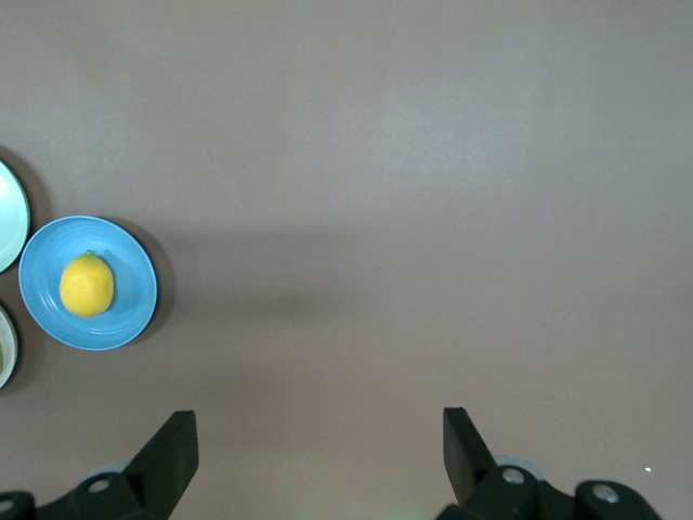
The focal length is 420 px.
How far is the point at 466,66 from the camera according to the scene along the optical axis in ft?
1.797

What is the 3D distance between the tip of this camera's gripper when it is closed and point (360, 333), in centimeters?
46.1

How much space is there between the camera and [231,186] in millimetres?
586

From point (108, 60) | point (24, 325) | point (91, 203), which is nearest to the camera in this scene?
point (108, 60)

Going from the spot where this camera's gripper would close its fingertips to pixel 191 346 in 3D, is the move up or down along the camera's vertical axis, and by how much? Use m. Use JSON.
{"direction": "down", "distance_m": 0.068}

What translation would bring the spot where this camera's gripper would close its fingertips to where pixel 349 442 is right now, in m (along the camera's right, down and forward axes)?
(0.011, 0.225, 0.494)

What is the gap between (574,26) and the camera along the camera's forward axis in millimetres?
535

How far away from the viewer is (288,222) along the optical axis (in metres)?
0.593

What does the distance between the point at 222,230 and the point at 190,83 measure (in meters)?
0.201

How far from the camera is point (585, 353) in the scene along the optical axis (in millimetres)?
619

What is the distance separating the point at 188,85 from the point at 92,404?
51.1 cm

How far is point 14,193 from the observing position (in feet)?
1.886

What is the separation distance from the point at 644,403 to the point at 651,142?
38.6 cm

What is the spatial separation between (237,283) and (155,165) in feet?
0.658

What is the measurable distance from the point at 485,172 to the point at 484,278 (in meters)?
0.149

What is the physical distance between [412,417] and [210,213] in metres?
0.429

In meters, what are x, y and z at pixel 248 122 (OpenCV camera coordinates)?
(-0.137, -0.189, 0.569)

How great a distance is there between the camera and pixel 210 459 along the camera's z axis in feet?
2.198

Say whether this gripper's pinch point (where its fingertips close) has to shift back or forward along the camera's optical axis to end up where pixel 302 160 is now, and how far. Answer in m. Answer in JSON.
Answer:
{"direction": "forward", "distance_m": 0.413}

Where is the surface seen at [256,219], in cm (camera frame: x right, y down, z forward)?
(-13.2, -6.0, 59.4)

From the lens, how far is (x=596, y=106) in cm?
55.2

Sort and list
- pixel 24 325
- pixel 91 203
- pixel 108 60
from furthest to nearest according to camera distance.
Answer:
pixel 24 325 > pixel 91 203 > pixel 108 60

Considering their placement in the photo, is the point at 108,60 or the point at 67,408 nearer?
the point at 108,60

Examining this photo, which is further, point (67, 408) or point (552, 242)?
point (67, 408)

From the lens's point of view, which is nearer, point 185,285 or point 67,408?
point 185,285

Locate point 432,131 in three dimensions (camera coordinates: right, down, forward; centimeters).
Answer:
(11.3, -17.6, 56.5)

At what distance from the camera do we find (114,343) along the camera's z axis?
609 millimetres
